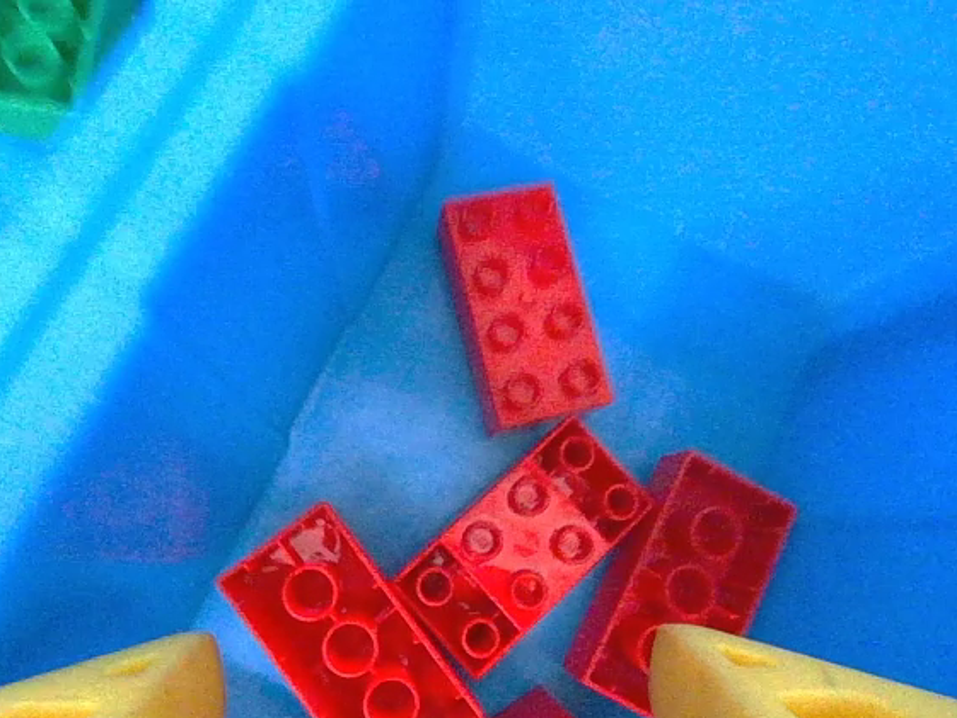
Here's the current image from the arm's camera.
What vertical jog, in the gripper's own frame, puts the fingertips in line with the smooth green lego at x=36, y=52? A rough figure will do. 8 centimeters up
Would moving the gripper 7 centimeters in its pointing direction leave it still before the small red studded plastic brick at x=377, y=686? Nope
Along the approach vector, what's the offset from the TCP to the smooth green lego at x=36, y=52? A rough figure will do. 14 centimeters
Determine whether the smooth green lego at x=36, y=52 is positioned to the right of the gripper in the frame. Nope
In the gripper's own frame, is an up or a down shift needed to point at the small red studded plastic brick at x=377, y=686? Down
